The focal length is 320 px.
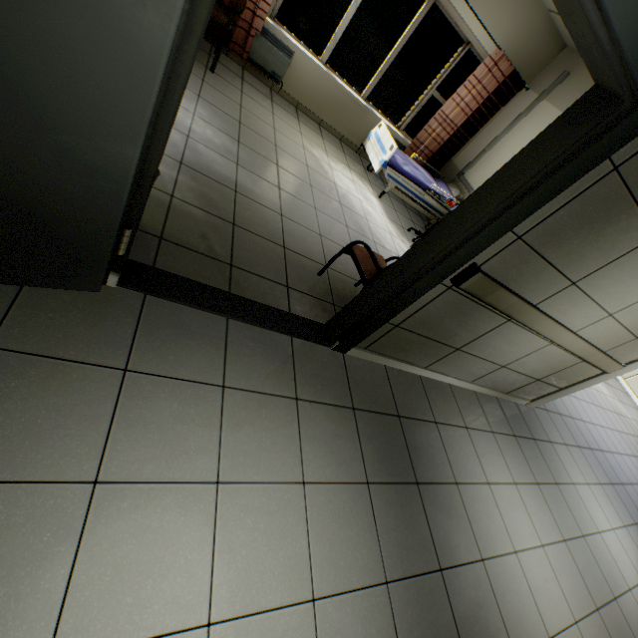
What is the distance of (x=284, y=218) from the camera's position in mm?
3275

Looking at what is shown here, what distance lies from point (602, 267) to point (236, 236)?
2.69 m

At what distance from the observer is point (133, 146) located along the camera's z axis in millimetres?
1123

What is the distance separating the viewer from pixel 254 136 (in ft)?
12.9

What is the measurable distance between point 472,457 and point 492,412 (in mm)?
987

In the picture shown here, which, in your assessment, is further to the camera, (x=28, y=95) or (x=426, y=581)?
(x=426, y=581)

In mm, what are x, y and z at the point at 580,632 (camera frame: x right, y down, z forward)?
(2054, 2461, 2504)

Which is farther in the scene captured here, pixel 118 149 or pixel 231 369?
pixel 231 369

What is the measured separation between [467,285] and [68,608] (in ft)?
7.81

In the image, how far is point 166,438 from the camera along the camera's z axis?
1509mm

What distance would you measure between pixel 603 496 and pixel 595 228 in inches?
171

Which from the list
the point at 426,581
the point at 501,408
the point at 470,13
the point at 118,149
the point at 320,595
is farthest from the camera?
the point at 470,13

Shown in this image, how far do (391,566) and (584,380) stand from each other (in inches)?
140

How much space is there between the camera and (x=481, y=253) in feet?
6.34

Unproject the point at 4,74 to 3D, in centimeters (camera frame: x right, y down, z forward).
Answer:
(-85, -66, 86)

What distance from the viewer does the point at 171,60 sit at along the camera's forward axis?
101 cm

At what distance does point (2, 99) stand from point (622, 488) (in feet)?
24.8

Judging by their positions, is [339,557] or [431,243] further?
[431,243]

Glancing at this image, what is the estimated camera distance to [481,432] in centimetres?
329

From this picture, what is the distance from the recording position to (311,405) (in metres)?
2.14

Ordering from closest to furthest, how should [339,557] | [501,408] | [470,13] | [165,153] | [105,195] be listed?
[105,195], [339,557], [165,153], [501,408], [470,13]

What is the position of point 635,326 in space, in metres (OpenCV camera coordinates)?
(2.92, 0.07, 2.95)

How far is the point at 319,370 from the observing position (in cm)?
237
